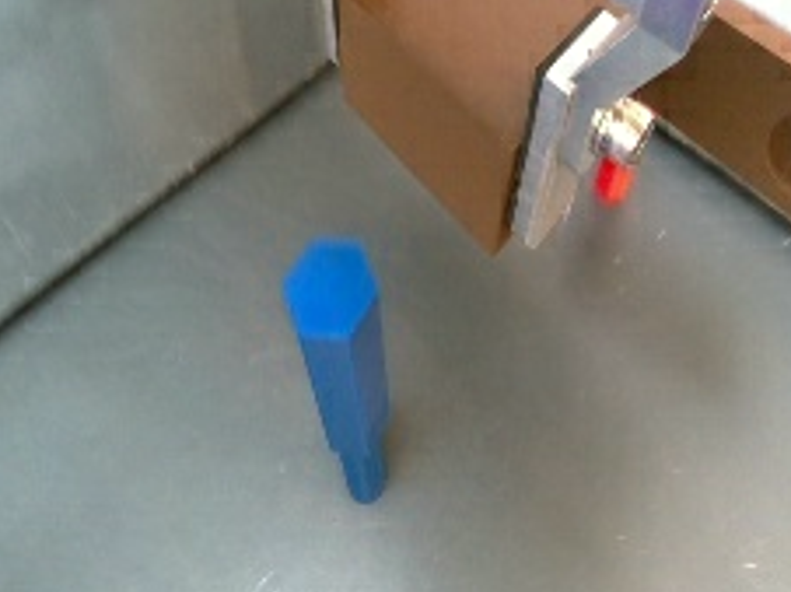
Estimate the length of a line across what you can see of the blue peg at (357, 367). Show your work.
Physical span ≈ 1.8 cm
Endpoints: (312, 381), (383, 359)
Span in pixels = √((383 - 312)² + (381 - 359)²) = 74 px
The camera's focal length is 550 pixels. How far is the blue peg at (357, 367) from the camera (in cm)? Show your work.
Depth = focal length · physical span / span in pixels = 550 · 1.8 / 74 = 13.4 cm
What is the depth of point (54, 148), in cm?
24.2
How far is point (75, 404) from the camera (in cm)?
22.4
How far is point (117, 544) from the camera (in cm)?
19.8
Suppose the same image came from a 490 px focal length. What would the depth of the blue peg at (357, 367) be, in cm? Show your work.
Depth = focal length · physical span / span in pixels = 490 · 1.8 / 74 = 11.9 cm
